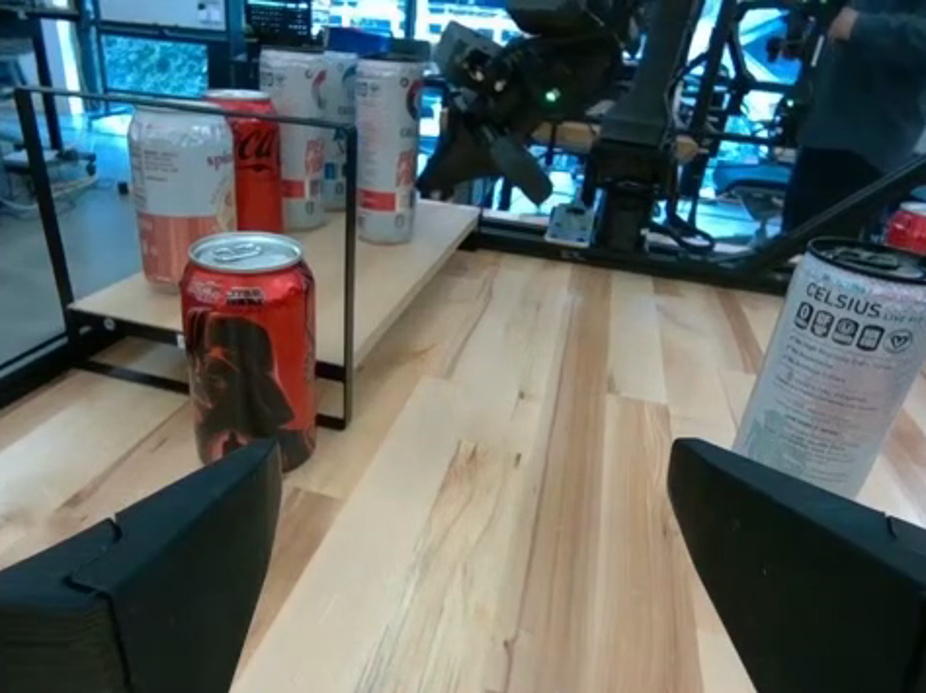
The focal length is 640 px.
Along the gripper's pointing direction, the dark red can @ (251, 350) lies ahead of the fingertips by 17.7 centimetres.
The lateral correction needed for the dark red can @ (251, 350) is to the left.
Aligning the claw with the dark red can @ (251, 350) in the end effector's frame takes 8.8 centimetres left and 4.2 centimetres down.
